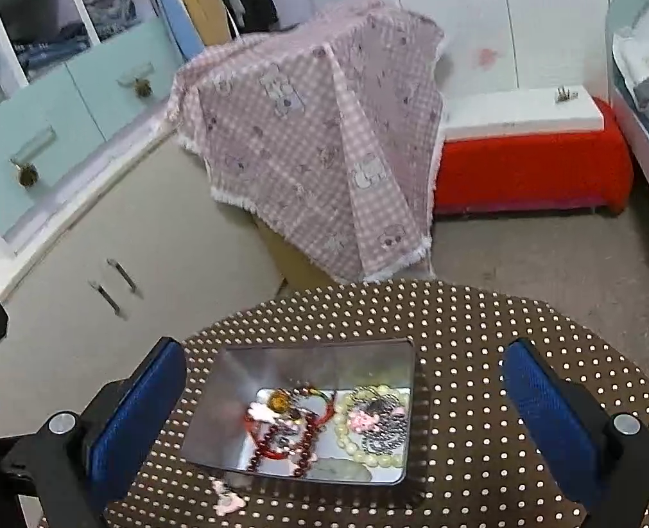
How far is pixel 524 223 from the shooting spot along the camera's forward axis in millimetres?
1309

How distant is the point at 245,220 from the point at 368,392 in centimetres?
100.1

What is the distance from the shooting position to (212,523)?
0.247 m

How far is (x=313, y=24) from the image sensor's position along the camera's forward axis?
1075 millimetres

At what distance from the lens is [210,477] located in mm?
278

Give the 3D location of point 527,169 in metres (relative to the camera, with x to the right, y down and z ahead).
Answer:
(0.666, -0.301, 1.152)

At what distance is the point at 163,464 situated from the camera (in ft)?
0.979

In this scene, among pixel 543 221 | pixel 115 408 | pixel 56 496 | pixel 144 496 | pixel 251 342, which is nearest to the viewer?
pixel 56 496

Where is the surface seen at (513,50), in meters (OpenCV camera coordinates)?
(0.695, -0.775, 1.184)

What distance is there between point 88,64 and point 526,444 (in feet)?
3.615

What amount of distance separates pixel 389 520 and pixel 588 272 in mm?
1169

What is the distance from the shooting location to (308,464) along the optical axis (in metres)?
0.260

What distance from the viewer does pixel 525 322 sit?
282mm

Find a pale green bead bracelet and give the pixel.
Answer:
(363, 439)

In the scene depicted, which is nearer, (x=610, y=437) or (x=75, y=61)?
(x=610, y=437)

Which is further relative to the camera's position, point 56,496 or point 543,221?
point 543,221

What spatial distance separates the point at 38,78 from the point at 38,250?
16.36 inches

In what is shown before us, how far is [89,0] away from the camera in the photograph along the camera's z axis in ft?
2.557

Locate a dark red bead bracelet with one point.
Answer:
(295, 444)
